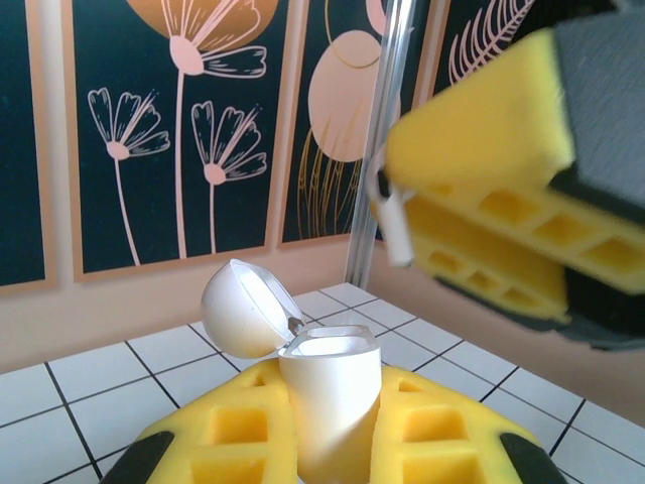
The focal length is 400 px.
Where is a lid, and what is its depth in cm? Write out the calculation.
Location: (252, 315)
Endpoints: (216, 273), (275, 349)
Size in pixels = sqrt((275 - 216)**2 + (349 - 273)**2) = 96 px
Actual size ~ 1.9 cm
Distance = focal length * actual size / size in pixels = 400 * 1.9 / 96 = 7.9 cm
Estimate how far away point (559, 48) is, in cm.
7.8
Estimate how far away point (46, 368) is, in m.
0.51
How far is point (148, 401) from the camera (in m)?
0.48
